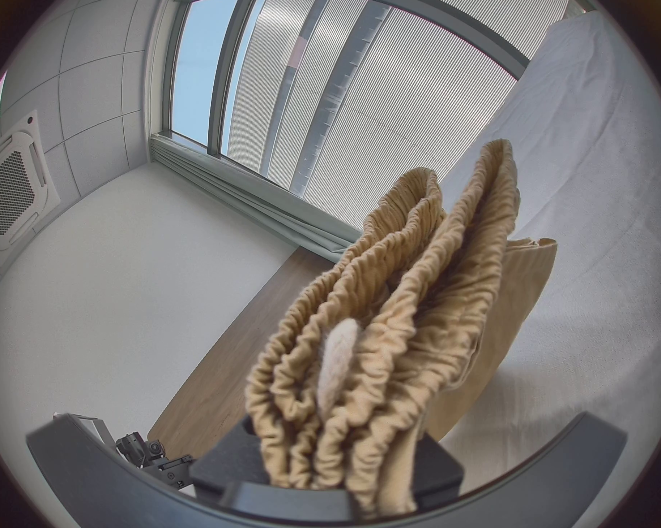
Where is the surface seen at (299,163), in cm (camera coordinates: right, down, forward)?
(-20.2, -66.2, 113.3)

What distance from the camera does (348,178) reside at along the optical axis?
1.078 meters

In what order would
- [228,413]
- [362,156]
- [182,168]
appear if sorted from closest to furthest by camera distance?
[228,413] → [362,156] → [182,168]

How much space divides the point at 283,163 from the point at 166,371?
4.567ft

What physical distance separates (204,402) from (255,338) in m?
0.396

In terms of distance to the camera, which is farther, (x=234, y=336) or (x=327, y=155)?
(x=327, y=155)

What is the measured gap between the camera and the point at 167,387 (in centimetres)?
57.5

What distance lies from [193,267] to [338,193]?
3.393 ft

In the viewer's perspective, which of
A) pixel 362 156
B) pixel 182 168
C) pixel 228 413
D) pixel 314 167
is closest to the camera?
pixel 228 413

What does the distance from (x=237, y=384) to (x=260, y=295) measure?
49.6cm

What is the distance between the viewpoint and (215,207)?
139.4cm

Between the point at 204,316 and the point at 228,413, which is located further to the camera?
the point at 204,316

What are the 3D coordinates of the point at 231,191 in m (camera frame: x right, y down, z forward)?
(-0.752, -0.558, 1.270)

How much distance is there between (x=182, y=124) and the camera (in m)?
1.267

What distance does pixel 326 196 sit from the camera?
1.194 m

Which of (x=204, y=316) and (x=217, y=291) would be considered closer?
(x=204, y=316)

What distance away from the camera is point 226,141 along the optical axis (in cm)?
126.4

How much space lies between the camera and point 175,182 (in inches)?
55.88

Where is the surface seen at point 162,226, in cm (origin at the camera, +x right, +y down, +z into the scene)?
(-125.0, -28.6, 108.9)

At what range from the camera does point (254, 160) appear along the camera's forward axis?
123.7 centimetres

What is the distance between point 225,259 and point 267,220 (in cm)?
39.9

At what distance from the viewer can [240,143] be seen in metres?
1.197

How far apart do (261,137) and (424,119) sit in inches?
40.66
